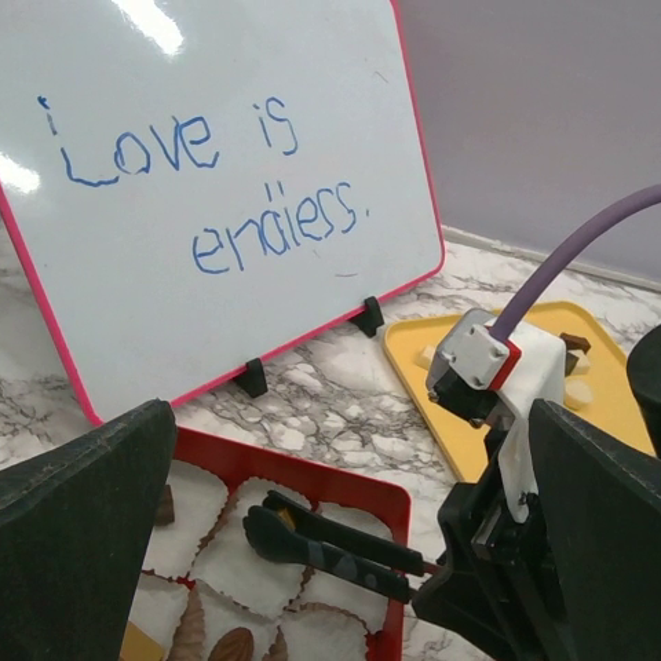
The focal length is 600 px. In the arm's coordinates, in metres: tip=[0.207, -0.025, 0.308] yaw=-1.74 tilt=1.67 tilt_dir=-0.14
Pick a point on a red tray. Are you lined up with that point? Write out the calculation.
Red tray: pixel (233, 460)
Going straight down, the gripper lands: below the picture
Gap right in the picture ≈ -0.016 m
Gap up in the picture ≈ 0.152 m
Picture right, in the arm's axes = (cos(yaw), sin(yaw)) = (cos(-1.74), sin(-1.74)) = (-0.168, -0.986)
Picture up, in the arm's axes = (-sin(yaw), cos(yaw)) = (0.986, -0.168)
Move = gap right × picture right + gap up × picture up = -0.016 × (-0.168, -0.986) + 0.152 × (0.986, -0.168) = (0.153, -0.010) m
New position = tip + move = (0.207, -0.025) + (0.153, -0.010) = (0.360, -0.035) m
Distance to move = √(0.153² + (-0.010)²) = 0.153 m
Lined up (within 0.02 m)? 0.153 ≥ 0.02, so no
